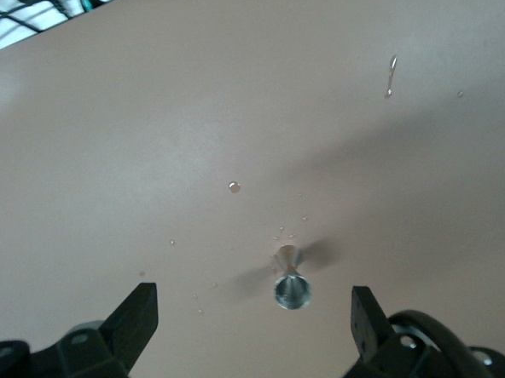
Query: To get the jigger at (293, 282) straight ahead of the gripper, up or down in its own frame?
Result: Down.
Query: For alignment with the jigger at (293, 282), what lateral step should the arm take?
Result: Right 0.032 meters.
